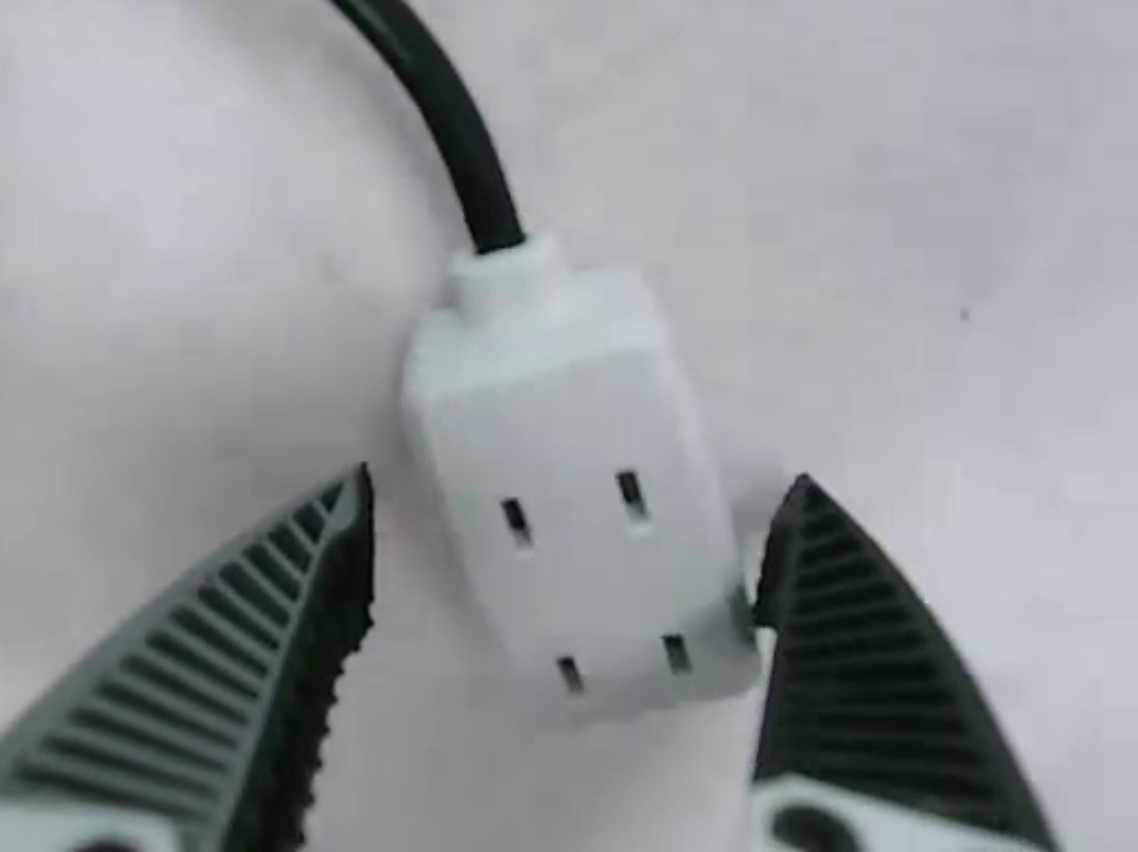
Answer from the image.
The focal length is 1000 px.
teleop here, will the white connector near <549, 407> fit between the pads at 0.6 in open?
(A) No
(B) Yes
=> A
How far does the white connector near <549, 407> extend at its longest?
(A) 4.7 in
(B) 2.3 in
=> B
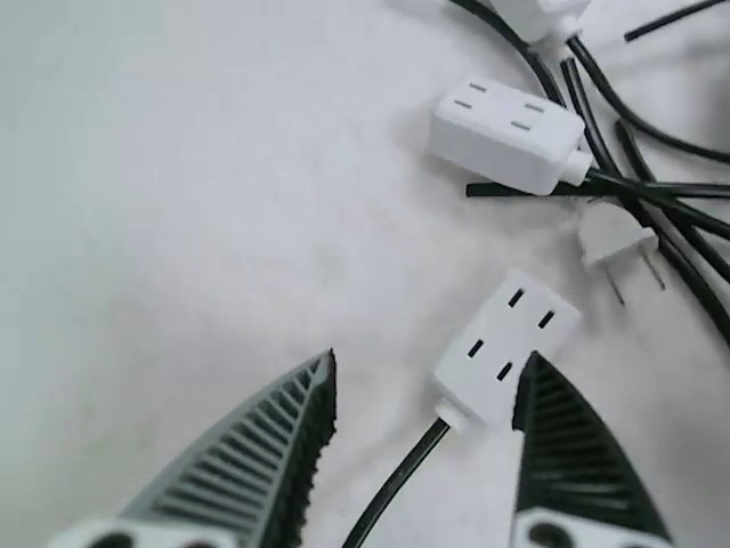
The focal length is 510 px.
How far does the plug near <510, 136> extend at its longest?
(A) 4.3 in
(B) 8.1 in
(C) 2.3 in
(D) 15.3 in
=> C
